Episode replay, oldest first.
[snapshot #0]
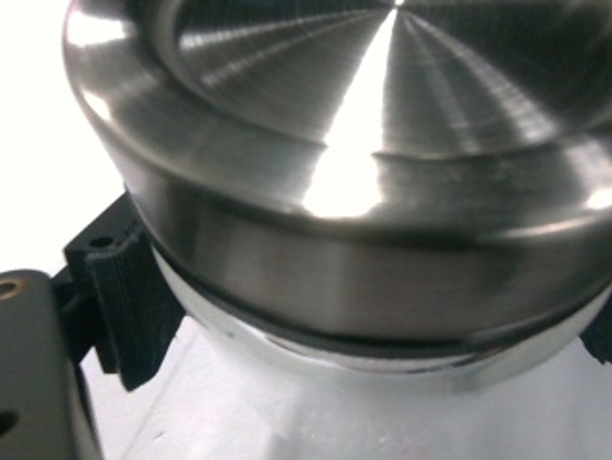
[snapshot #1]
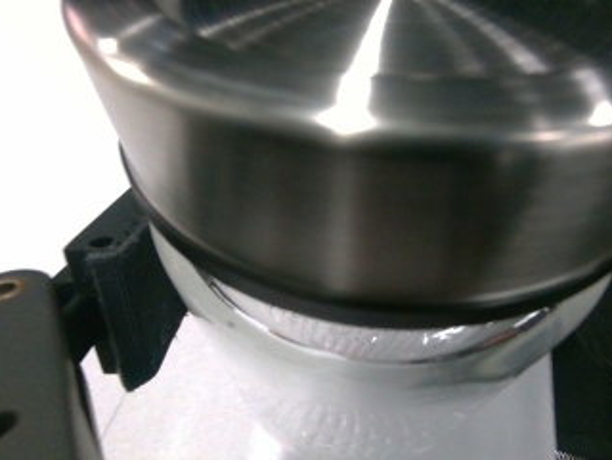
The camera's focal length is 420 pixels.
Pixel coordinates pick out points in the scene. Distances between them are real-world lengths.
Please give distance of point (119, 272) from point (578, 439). Roughly 22cm in a straight line.
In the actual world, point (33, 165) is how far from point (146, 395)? About 17cm.
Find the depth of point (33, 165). 27cm, roughly.
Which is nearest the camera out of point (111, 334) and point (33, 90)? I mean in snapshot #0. That's point (111, 334).
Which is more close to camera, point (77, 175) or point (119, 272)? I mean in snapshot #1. The closer one is point (119, 272).
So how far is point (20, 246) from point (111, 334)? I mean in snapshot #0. roughly 18cm
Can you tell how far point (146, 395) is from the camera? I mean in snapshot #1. The depth is 20cm.
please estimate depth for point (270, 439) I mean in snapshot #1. Point (270, 439) sits about 19cm away.
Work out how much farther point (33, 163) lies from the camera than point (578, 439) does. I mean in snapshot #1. I'd say 9cm.
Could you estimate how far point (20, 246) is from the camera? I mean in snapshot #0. 23cm or so.
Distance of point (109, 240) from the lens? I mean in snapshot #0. The depth is 8cm.
